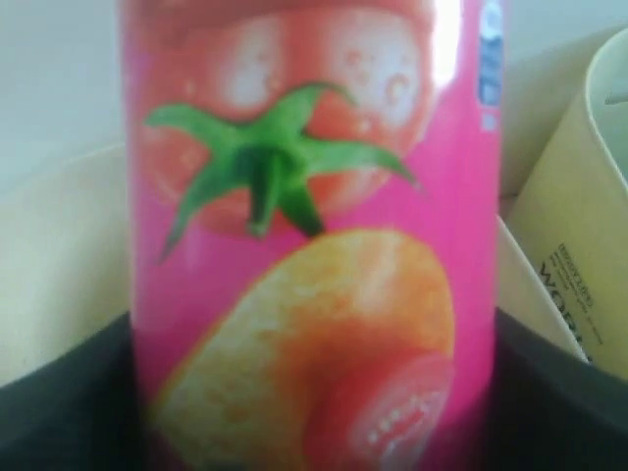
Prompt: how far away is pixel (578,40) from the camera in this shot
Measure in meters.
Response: 0.238 meters

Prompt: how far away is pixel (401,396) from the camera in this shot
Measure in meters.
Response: 0.070 meters

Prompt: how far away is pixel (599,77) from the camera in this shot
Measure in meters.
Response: 0.241 meters

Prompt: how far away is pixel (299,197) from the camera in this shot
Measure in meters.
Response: 0.073 meters

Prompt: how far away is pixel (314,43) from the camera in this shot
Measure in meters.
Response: 0.073 meters

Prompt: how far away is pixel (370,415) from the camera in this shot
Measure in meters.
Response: 0.073 meters

